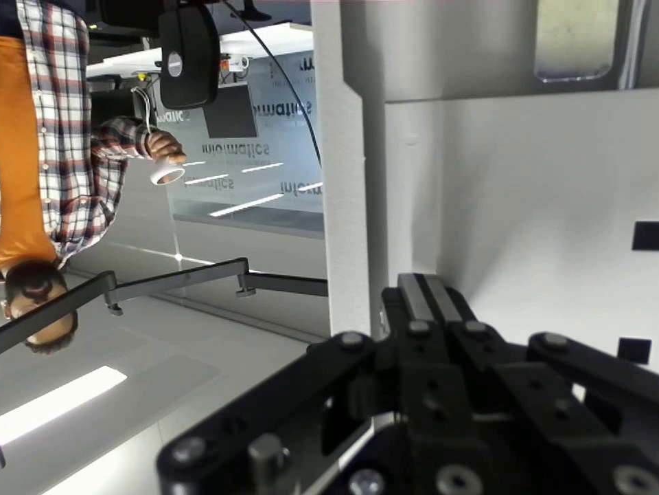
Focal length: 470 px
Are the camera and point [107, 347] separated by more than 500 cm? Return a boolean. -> False
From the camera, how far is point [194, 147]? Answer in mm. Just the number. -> 4254
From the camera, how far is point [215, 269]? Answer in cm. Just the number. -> 85.2
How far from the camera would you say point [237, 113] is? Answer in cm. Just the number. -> 355.3
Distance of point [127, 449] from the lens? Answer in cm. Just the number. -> 219.5
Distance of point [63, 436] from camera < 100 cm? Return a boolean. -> False
